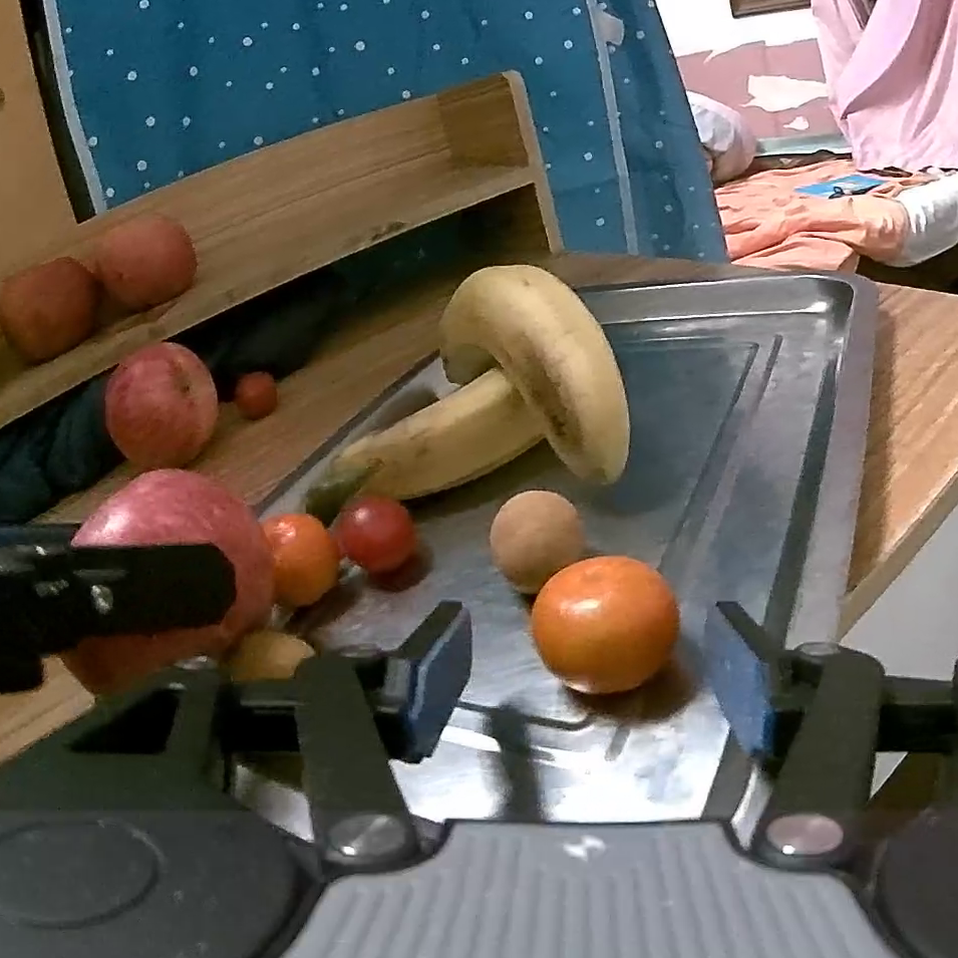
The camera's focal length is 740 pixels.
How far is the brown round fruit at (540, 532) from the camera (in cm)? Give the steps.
Physical span ≈ 2.6 cm
Opposite edges: (496, 565), (575, 508)
Span in the image = sqrt((575 - 496)^2 + (565 - 508)^2) = 97 px
Depth = focal length * physical span / span in the image = 740 * 2.6 / 97 = 19.8 cm
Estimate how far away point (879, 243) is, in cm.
142.2
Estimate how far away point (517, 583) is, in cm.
19.6
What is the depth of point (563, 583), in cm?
16.1
